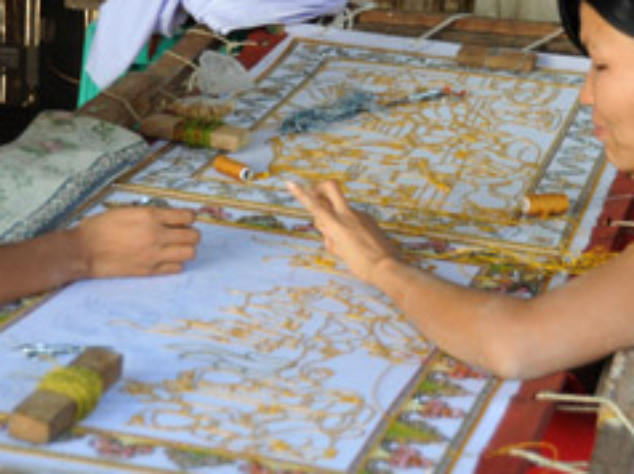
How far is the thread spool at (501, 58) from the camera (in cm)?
372.9
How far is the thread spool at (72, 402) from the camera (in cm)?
177.1
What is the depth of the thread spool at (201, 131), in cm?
307.2
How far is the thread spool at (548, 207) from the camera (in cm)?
279.5
